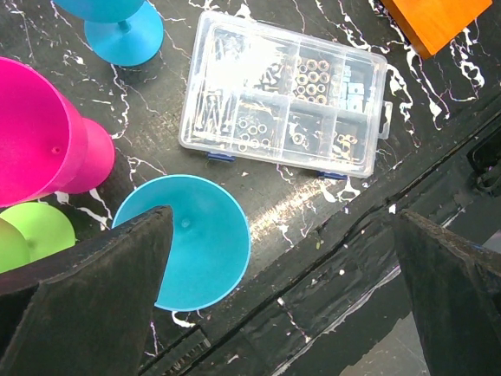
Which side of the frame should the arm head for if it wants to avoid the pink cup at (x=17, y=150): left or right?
right
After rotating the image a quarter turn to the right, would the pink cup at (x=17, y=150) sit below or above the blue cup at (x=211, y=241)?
above
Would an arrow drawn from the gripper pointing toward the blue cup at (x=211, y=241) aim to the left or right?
left
